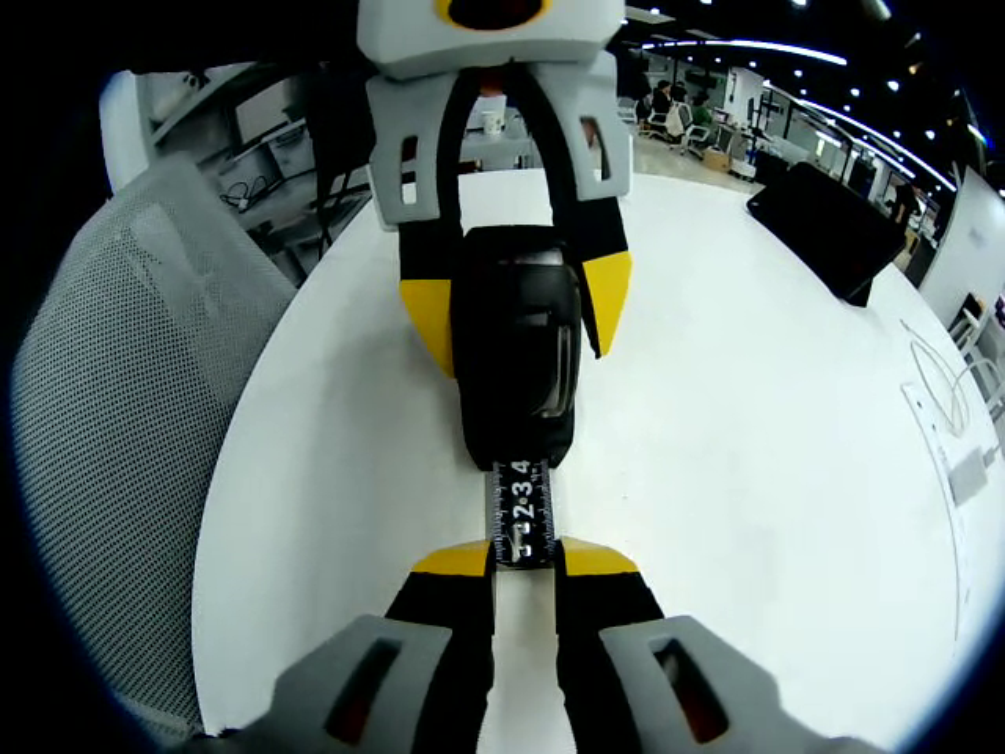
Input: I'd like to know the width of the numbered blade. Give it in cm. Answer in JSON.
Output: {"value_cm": 2.2}
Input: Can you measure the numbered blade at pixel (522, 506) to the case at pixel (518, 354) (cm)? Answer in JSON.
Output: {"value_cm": 6.0}
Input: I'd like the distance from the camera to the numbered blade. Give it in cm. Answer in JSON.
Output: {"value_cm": 12.4}
